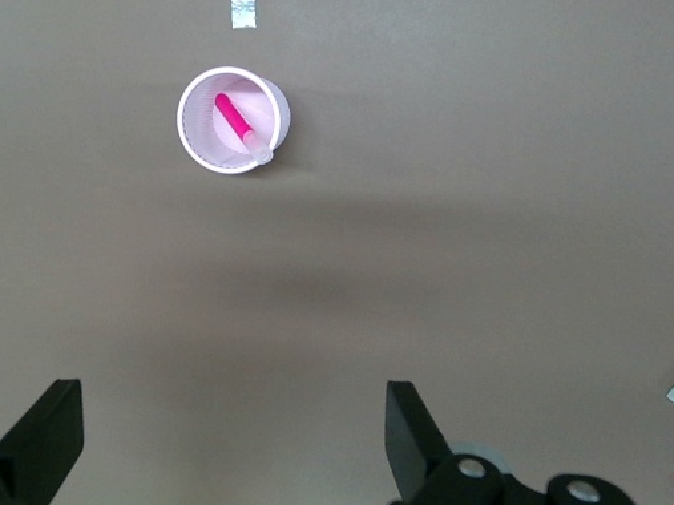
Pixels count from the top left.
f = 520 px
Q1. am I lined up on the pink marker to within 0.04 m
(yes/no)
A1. No

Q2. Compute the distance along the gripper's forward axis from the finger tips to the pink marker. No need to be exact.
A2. Approximately 0.26 m

